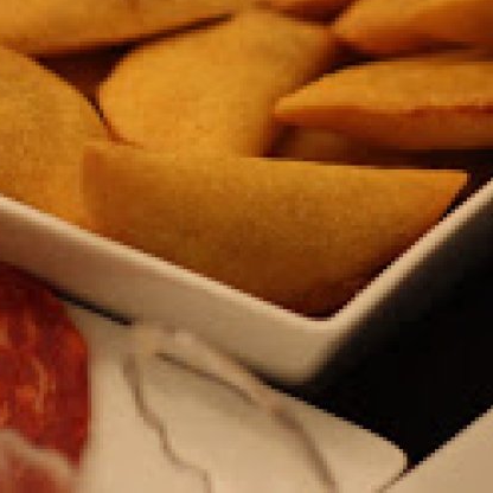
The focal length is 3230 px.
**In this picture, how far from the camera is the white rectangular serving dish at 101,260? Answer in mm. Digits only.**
656

